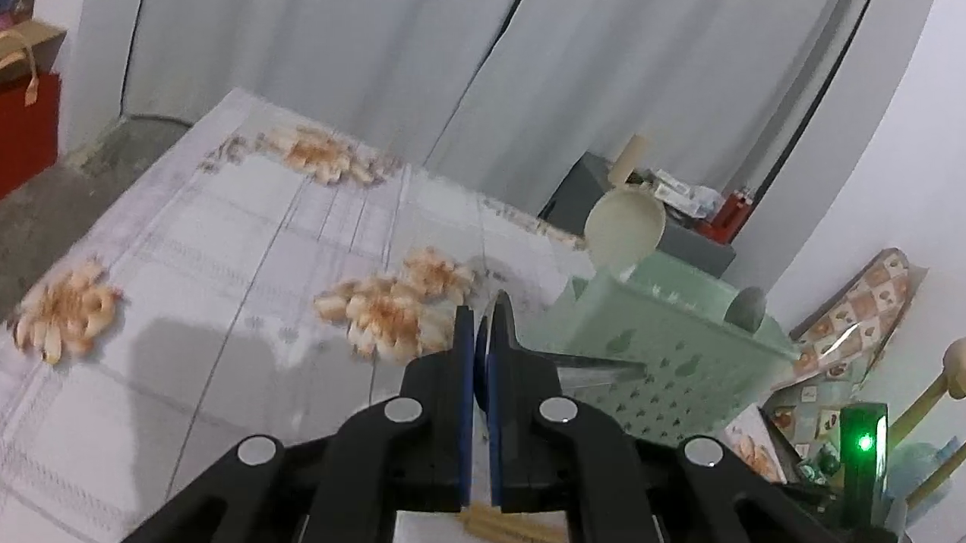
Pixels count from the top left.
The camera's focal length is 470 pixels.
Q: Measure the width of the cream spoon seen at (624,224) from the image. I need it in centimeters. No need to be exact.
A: 6 cm
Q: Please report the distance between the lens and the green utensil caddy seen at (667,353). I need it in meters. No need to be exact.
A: 0.27 m
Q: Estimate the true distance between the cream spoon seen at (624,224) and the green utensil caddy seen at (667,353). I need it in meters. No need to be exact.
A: 0.09 m
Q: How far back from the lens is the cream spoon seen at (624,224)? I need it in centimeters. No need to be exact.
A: 31 cm
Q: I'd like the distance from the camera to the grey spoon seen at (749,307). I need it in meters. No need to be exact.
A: 0.28 m
